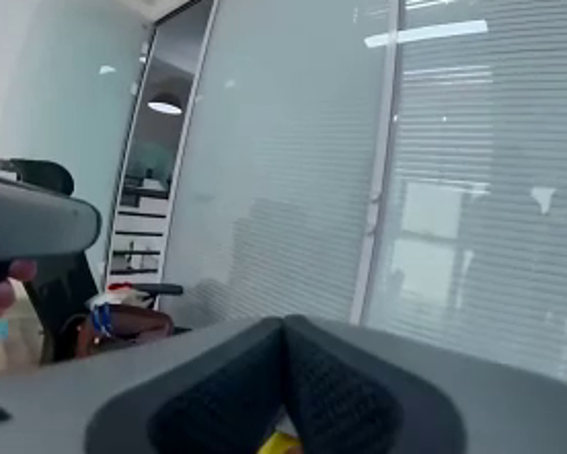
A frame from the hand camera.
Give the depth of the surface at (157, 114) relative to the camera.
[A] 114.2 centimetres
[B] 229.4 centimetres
[B] 229.4 centimetres
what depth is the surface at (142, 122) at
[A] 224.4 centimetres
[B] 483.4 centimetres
[A] 224.4 centimetres
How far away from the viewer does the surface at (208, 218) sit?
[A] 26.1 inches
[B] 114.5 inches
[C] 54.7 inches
[C] 54.7 inches
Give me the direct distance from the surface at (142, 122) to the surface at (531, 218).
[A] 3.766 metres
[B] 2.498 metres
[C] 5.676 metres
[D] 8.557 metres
[B] 2.498 metres
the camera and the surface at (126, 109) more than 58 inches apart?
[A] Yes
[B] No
[A] Yes
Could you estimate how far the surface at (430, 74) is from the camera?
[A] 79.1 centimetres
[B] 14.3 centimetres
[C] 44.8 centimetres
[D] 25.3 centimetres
[A] 79.1 centimetres
